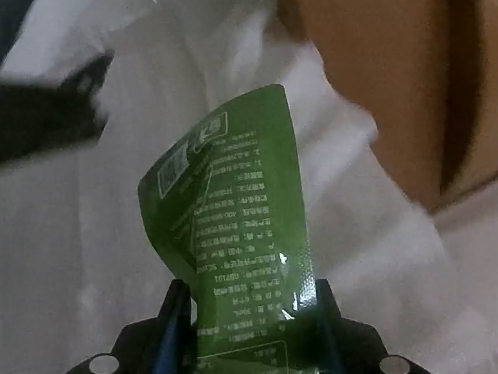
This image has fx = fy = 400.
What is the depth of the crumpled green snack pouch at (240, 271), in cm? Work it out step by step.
True size: about 4.0 cm
Endpoints: (180, 280), (311, 261)
Apparent size = sqrt((311 - 180)^2 + (280 - 261)^2) = 132 px
Distance = focal length * true size / apparent size = 400 * 4.0 / 132 = 12.1 cm
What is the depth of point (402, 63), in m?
0.285
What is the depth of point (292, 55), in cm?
22.6
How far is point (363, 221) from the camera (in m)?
0.191
